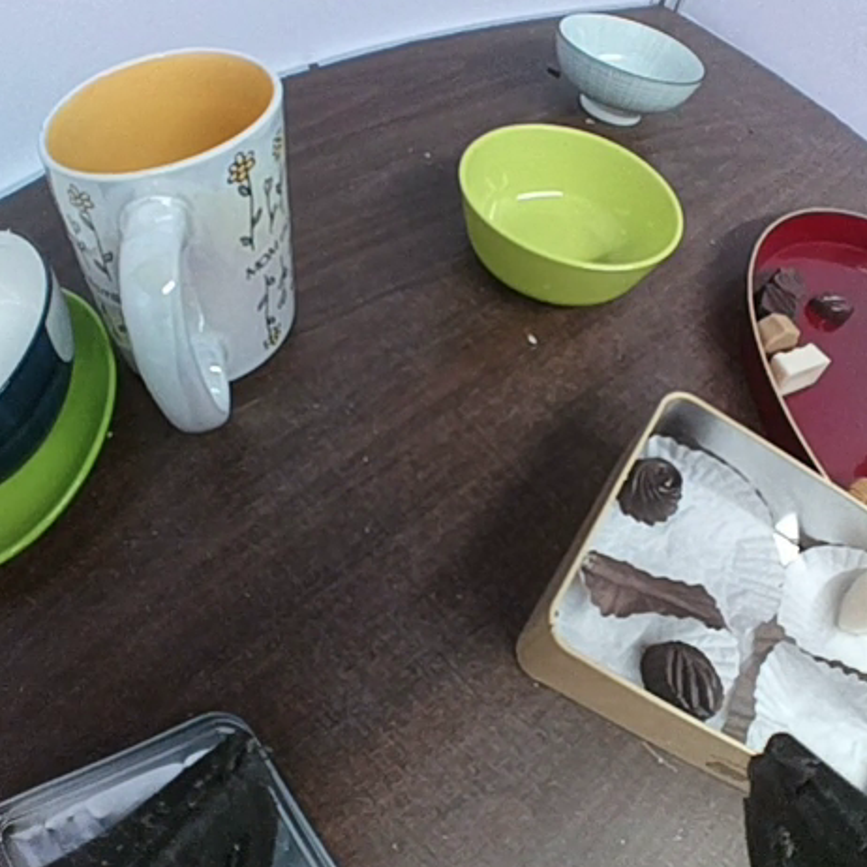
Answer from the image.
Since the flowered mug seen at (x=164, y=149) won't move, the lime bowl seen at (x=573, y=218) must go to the left in the image to meet it.
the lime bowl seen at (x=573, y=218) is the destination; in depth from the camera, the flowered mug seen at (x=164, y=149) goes farther
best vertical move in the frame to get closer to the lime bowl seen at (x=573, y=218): up
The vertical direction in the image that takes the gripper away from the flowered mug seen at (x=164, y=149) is down.
